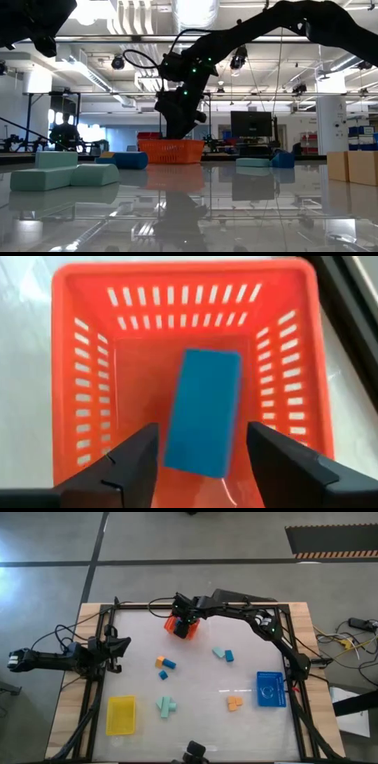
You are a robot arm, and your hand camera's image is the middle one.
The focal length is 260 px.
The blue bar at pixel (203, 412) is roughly 1.2 inches across.
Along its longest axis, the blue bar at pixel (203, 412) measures 2.5 inches.
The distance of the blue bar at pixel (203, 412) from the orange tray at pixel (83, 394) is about 2.3 inches.
